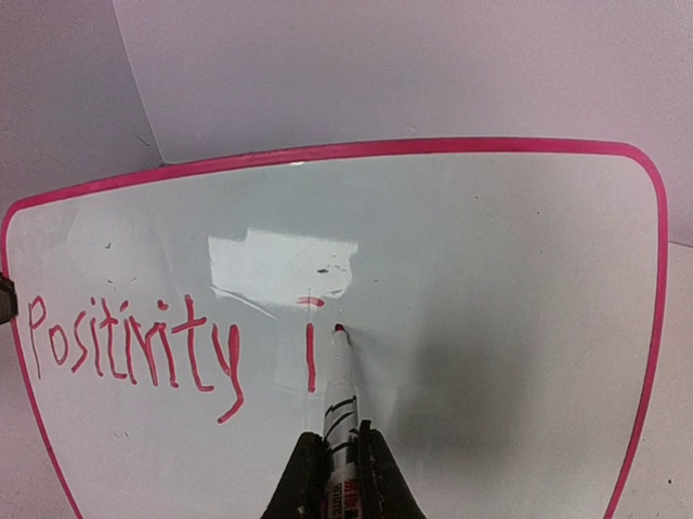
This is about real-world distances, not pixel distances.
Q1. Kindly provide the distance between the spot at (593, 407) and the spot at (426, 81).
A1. 471mm

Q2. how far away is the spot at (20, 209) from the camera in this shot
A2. 154mm

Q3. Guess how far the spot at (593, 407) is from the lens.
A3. 130mm

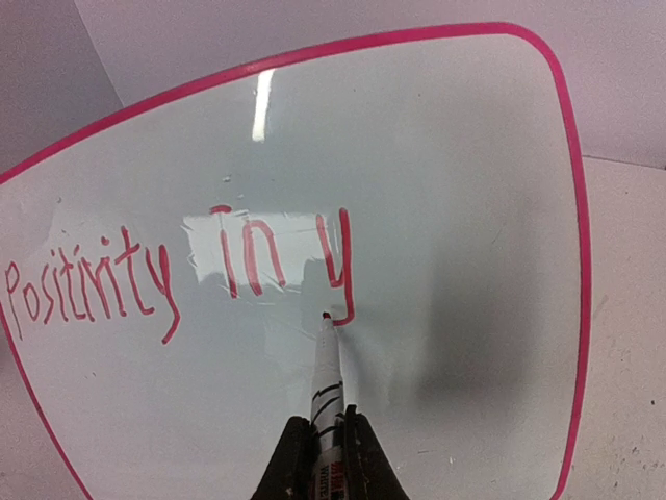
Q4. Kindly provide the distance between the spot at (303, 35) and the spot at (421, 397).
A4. 543mm

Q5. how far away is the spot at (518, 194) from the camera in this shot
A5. 125mm

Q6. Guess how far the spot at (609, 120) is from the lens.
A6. 388mm

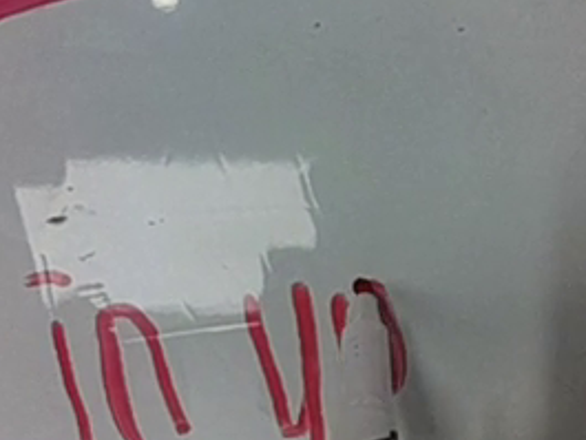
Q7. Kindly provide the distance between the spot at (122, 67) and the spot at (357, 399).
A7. 71mm

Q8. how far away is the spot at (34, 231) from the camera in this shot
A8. 144mm

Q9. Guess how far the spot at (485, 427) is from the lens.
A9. 135mm

